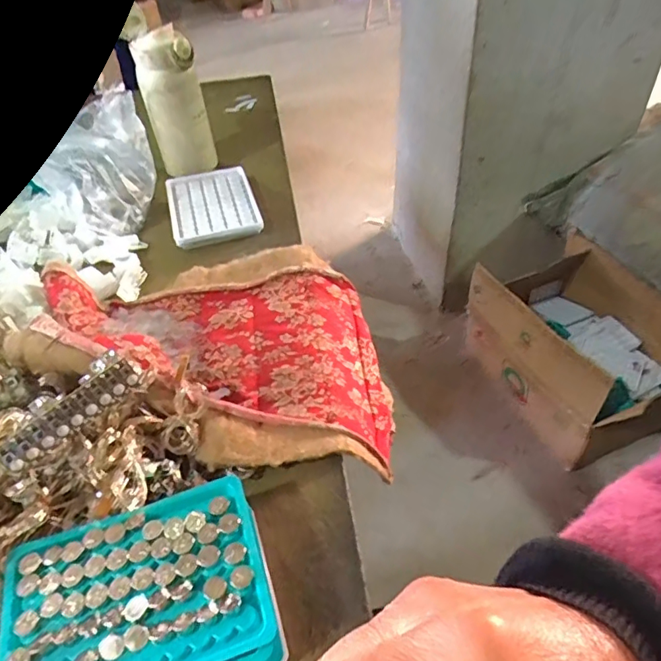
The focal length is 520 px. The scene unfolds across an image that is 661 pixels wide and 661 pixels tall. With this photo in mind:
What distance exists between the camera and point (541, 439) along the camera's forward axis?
44.10 inches

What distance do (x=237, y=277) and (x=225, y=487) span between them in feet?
0.818

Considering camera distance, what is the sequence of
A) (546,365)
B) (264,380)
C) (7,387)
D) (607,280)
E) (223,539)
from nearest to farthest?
(223,539), (7,387), (264,380), (546,365), (607,280)

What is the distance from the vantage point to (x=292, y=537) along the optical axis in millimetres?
332

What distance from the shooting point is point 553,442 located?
43.42 inches

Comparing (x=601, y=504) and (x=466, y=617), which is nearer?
(x=466, y=617)

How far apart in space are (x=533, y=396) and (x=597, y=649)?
3.236ft

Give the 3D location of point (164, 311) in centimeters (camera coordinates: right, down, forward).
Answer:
(-15.1, -1.7, 47.6)

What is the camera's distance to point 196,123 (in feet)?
2.086

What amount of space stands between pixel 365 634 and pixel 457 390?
1.108 m

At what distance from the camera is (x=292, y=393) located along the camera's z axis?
40.7 cm

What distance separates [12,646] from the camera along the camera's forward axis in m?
0.257

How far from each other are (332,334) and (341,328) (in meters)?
0.018

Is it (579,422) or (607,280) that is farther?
(607,280)

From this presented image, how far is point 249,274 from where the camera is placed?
51.0 centimetres

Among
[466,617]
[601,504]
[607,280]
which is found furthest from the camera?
[607,280]

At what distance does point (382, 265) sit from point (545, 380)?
70.5 cm

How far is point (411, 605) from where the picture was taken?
18.5 cm

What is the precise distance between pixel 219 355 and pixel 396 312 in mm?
1084

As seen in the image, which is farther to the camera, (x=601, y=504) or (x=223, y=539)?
(x=223, y=539)

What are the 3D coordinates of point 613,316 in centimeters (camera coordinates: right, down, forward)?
(66.1, -3.3, 122.4)

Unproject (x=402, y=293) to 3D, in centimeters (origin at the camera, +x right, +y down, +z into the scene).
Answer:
(22.8, -11.6, 166.8)

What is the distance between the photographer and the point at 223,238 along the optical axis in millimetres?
569
